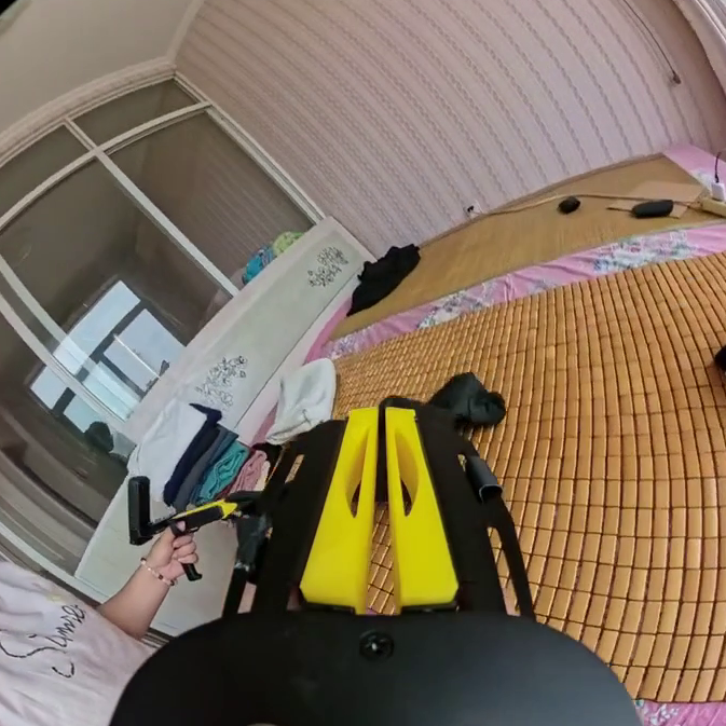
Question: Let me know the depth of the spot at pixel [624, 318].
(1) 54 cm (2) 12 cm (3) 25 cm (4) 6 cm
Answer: 1

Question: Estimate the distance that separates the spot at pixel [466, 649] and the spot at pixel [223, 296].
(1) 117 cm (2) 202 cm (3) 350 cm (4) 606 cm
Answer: 2

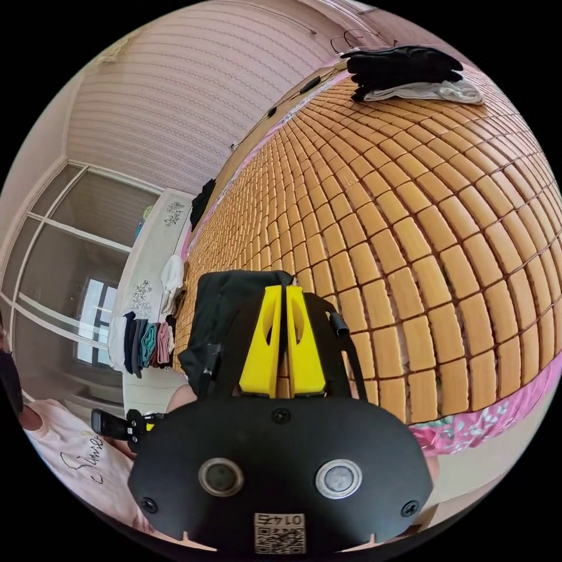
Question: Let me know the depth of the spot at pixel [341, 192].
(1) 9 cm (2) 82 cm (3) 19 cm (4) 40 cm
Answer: 3

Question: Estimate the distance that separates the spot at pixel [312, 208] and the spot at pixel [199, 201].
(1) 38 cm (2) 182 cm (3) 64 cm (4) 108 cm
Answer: 2

